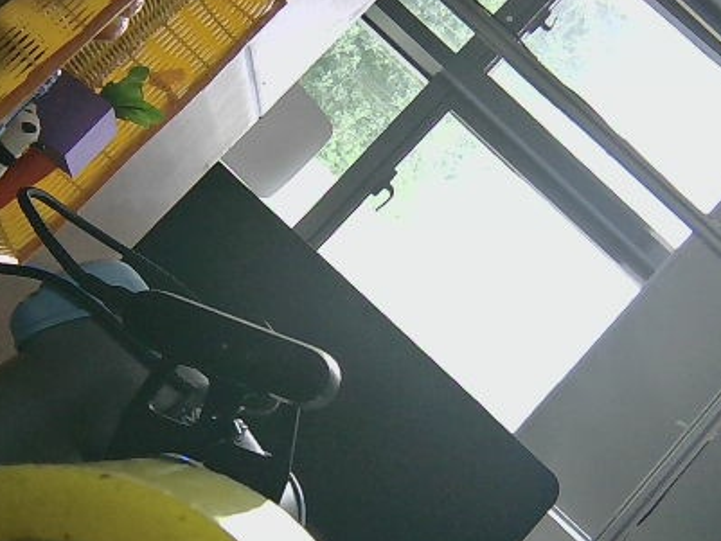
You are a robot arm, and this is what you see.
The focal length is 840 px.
Prompt: In the actual world, the spot at (227, 17) is how far from the spot at (640, 489)?
Response: They're about 103.8 cm apart.

Prompt: Depth of the spot at (227, 17) from the viewer?
Response: I'd say 86.4 cm.

Prompt: which one is more distant the spot at (56, 376) or the spot at (640, 489)
Response: It's the spot at (640, 489).

